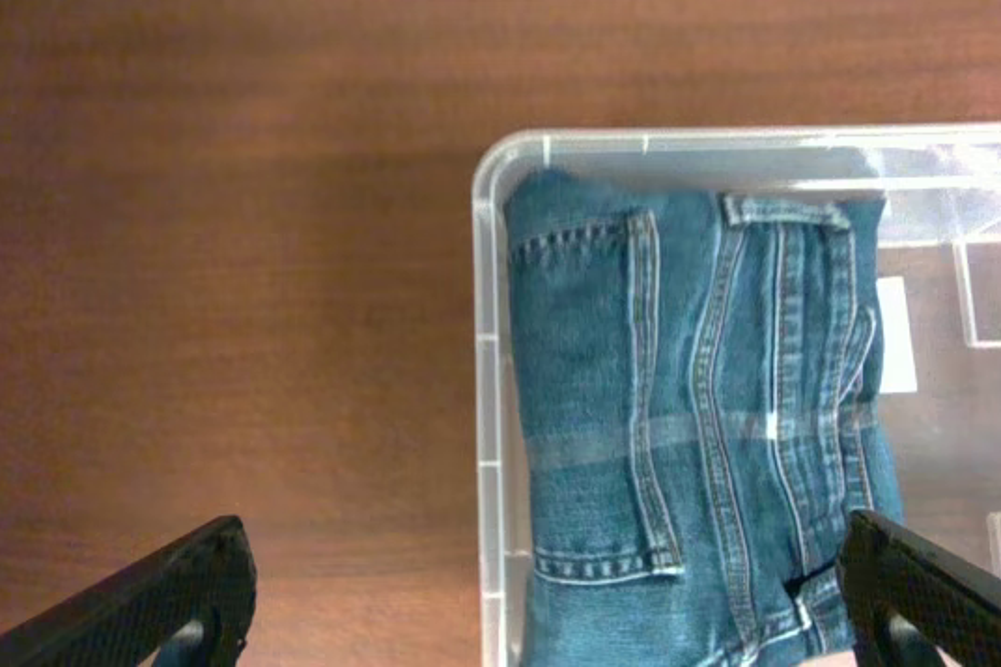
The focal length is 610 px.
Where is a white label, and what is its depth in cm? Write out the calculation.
Location: (899, 380)
Edge pixels: (896, 277), (898, 391)
Apparent span = √((898 − 896)² + (391 − 277)²) = 114 px
True span ≈ 7.4 cm
Distance = focal length × true span ÷ apparent span = 610 × 7.4 ÷ 114 = 39.6 cm
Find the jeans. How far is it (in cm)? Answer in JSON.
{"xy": [695, 329], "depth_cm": 27.4}
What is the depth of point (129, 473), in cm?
37.5
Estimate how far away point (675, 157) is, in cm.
26.8
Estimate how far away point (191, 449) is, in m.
0.378
